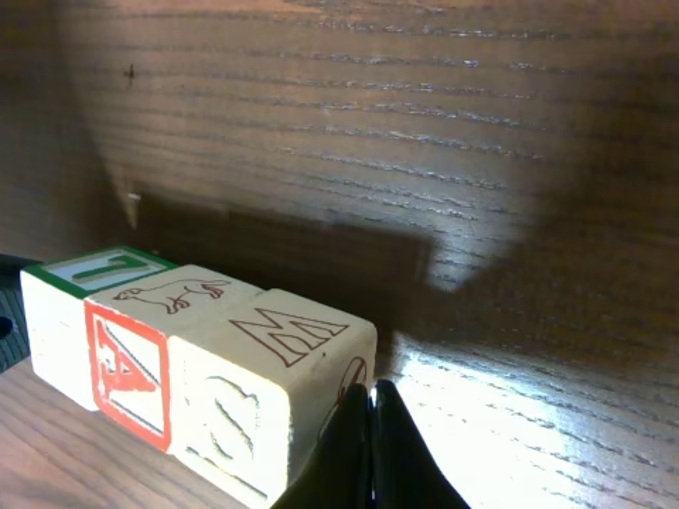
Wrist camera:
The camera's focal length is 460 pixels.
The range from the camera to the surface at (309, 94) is 10.8 cm.
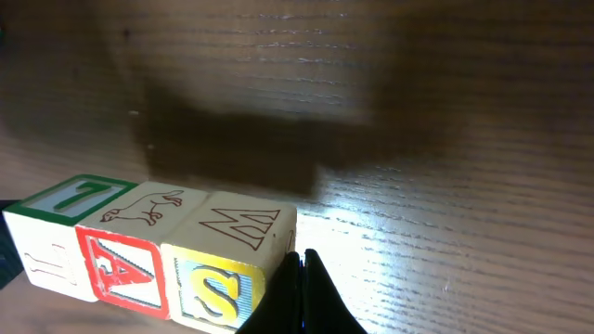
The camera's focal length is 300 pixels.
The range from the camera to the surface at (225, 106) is 12.8 cm.
